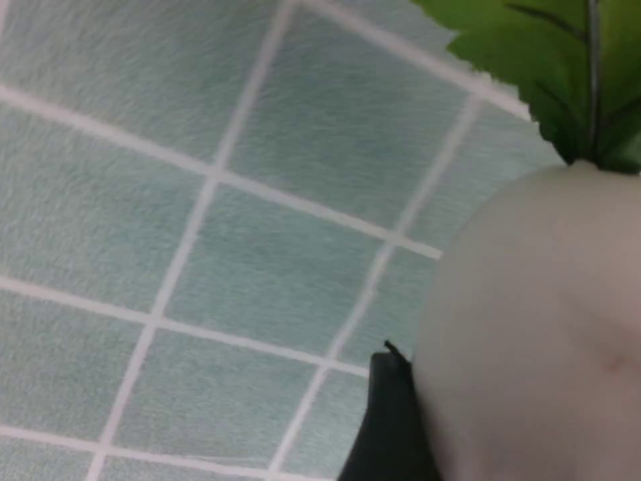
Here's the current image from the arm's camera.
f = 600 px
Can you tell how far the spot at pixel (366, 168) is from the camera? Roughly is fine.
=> 15 cm
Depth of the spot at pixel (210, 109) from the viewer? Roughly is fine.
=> 13 cm
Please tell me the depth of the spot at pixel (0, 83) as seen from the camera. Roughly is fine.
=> 12 cm
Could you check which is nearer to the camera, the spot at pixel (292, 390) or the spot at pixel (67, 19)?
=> the spot at pixel (67, 19)
